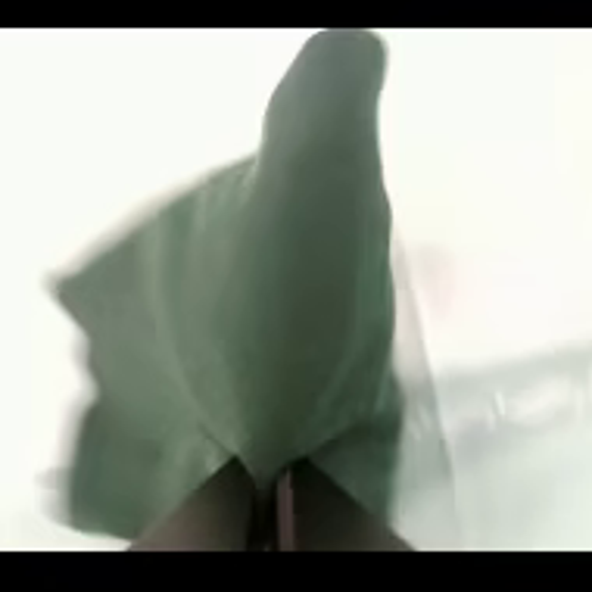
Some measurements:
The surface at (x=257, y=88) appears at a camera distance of 33.5 cm.
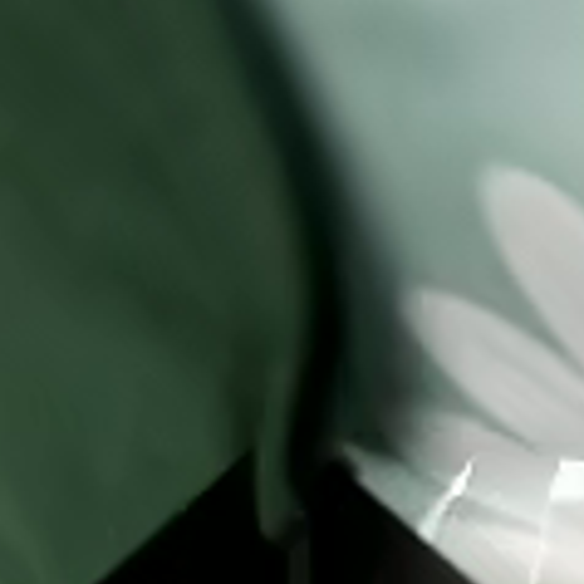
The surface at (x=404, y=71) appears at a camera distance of 12.7 cm.
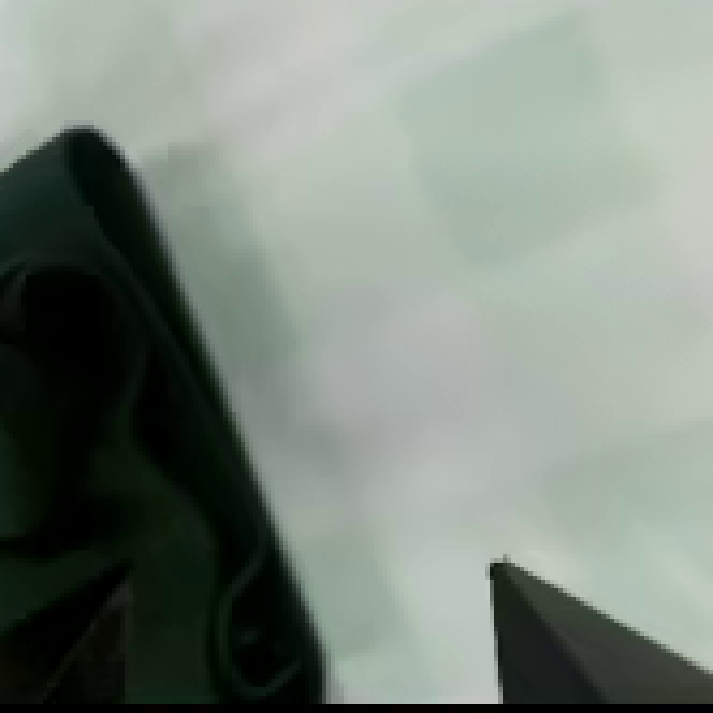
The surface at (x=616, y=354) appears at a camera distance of 18.4 cm.
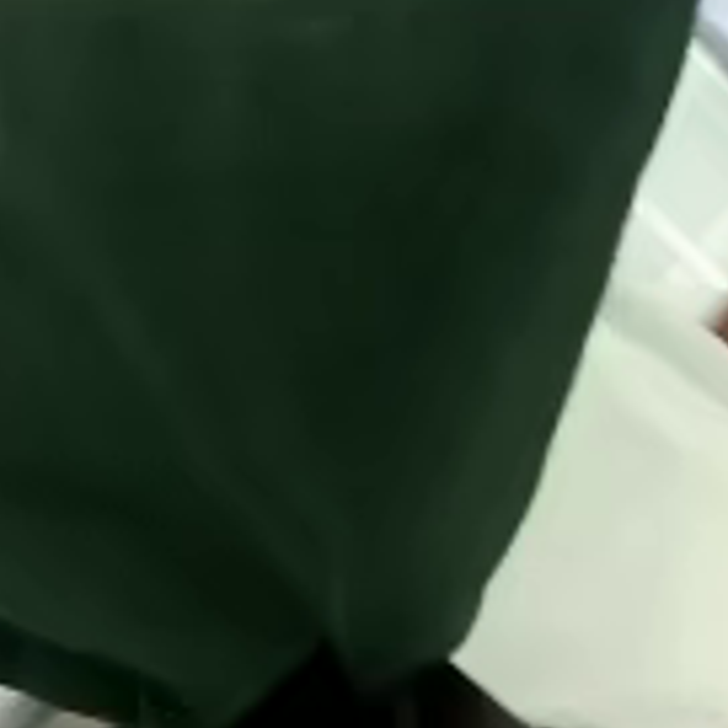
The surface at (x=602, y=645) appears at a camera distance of 48.7 cm.
